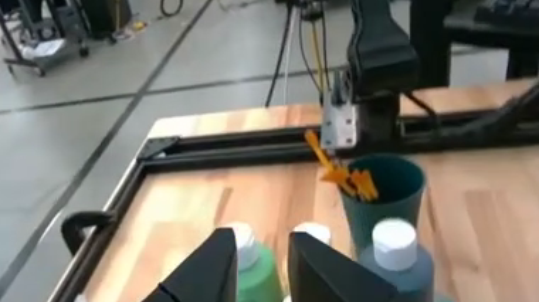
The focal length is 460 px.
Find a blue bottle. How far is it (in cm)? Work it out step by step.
Pixel: (396, 258)
Edge pixels: (372, 234), (433, 278)
Size in the image = √((433 - 372)² + (278 - 234)²) = 75 px
True size ≈ 5.0 cm
Distance from the camera = focal length × true size / size in the image = 460 × 5.0 / 75 = 30.7 cm
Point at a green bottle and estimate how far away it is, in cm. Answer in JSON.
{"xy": [261, 294], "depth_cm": 33.8}
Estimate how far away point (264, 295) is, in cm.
34.0
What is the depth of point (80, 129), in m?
2.981
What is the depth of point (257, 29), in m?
3.775
